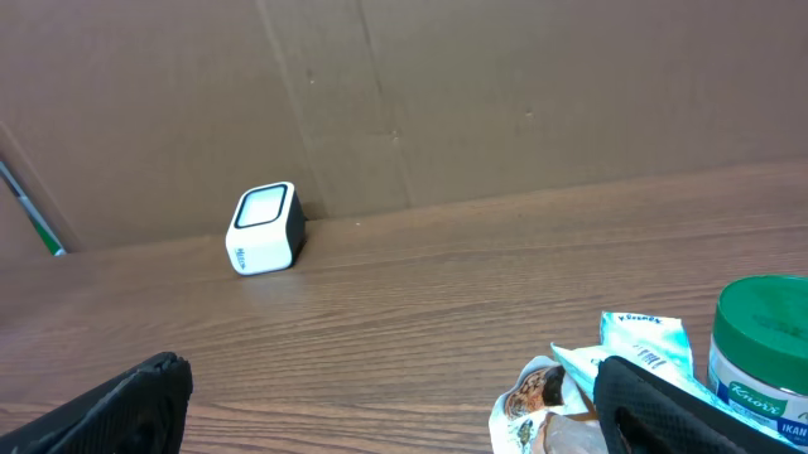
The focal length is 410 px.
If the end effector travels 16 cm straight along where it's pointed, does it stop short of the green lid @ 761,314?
No
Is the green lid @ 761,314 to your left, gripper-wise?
No
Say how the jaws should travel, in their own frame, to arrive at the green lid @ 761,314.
Right: 18.5 cm, down: 5.8 cm, forward: 10.0 cm
